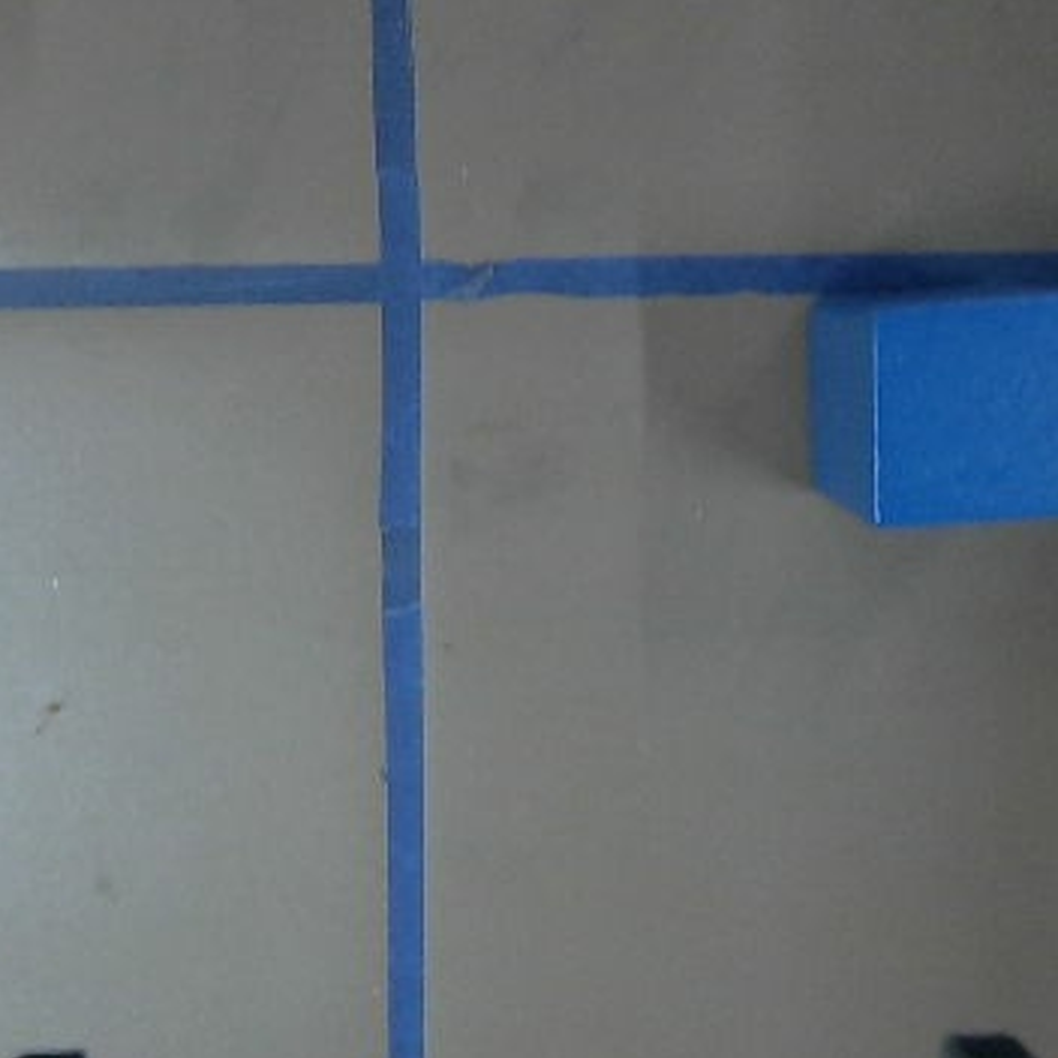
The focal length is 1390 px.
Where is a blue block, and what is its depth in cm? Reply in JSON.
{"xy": [948, 398], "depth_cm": 30.7}
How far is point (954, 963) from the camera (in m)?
0.391
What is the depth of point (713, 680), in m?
0.373
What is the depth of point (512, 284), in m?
0.350
